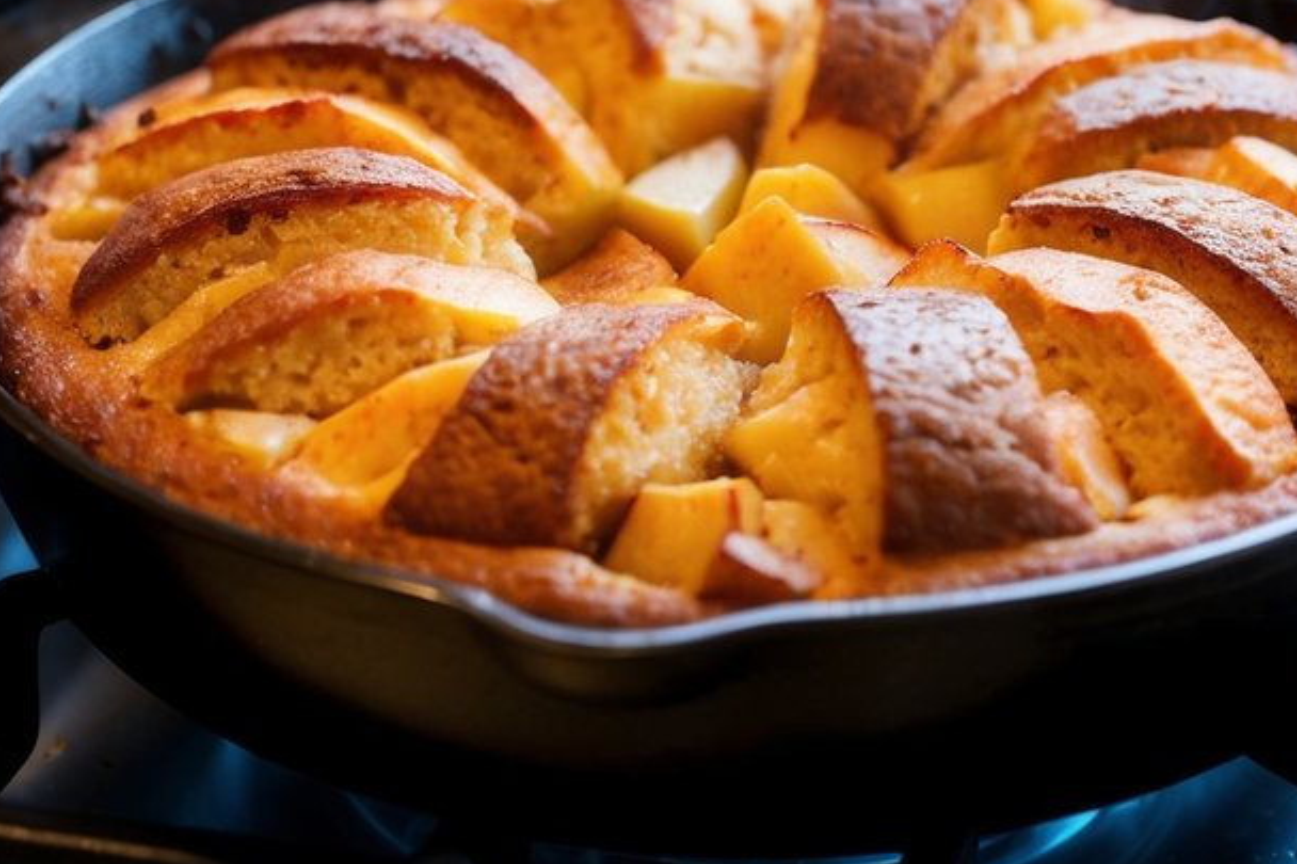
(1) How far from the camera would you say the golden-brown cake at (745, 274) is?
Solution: 72.5 centimeters
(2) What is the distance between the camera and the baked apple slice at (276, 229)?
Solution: 72.7 centimeters
